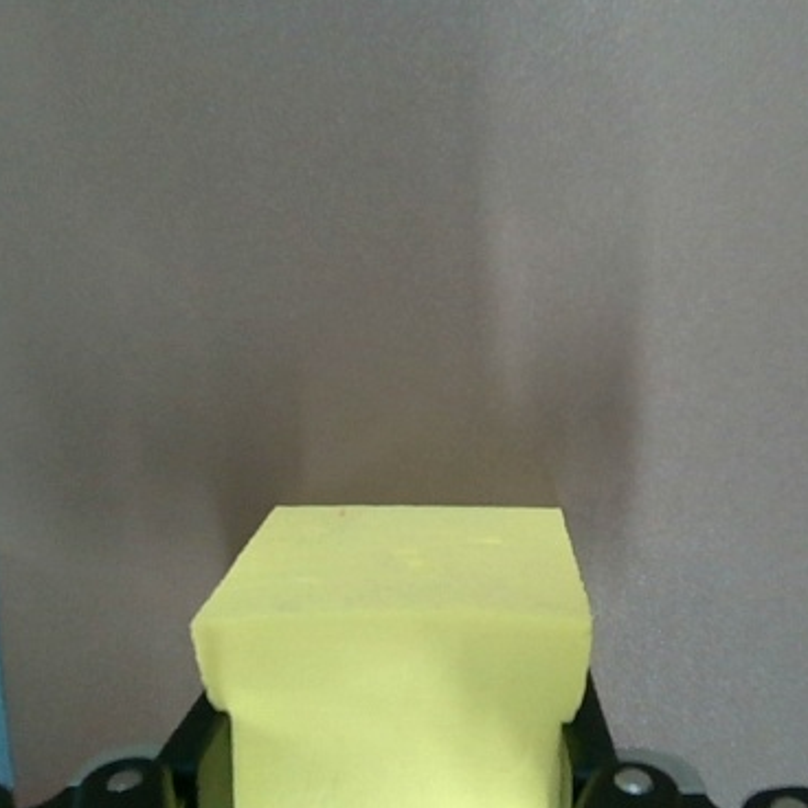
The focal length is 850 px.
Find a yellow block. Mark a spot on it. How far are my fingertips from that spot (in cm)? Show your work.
Where the fingertips would meet: at (403, 735), depth ~ 16.4 cm
Yellow block: at (394, 655), depth ~ 12.9 cm
Forward = object depth - fingertip depth = 12.9 - 16.4 = -3.5 cm
Right of the fingertips ~ 0.1 cm
Down from the fingertips ~ -2.6 cm
Distance = sqrt(forward**2 + right**2 + down**2) = sqrt((-3.5)**2 + 0.1**2 + (-2.6)**2) = 4.4 cm
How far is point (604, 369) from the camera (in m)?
0.180
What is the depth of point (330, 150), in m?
0.174
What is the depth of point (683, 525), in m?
0.184
